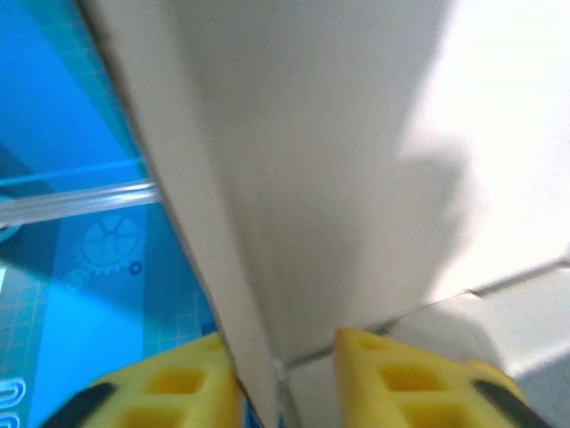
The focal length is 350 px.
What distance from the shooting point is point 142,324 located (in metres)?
0.65

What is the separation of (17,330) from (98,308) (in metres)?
0.15

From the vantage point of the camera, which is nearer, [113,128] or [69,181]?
[113,128]

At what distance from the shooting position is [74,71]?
0.53 m

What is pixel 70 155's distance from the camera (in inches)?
26.44

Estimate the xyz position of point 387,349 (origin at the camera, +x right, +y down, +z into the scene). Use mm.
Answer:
(23, 29, 77)

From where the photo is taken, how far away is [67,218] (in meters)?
0.77

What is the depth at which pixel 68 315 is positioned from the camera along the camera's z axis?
2.181 feet

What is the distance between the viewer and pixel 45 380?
610mm

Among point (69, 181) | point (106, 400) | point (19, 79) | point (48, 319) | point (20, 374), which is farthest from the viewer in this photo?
point (69, 181)

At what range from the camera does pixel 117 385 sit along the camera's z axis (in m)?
0.06

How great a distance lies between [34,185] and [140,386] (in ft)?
2.75

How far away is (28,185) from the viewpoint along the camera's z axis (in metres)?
0.73

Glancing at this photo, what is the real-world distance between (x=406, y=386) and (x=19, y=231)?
3.018 ft

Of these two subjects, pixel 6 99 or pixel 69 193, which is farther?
pixel 69 193

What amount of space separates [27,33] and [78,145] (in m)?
0.22

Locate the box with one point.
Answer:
(312,160)

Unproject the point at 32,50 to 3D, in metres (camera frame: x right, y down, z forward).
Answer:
(-0.359, -0.236, 0.488)
